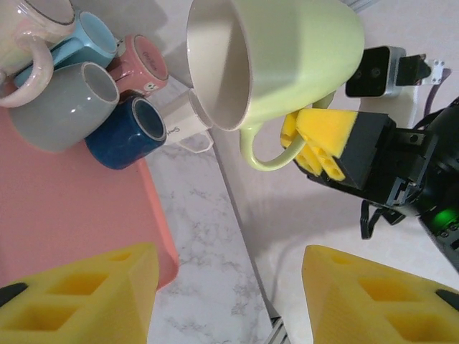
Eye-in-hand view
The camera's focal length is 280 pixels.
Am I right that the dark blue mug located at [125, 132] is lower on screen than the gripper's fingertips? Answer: no
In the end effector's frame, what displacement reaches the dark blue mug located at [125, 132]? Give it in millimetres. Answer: 144 millimetres left, 69 millimetres down, 283 millimetres forward
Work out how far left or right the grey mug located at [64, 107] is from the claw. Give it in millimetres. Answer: 179 millimetres left
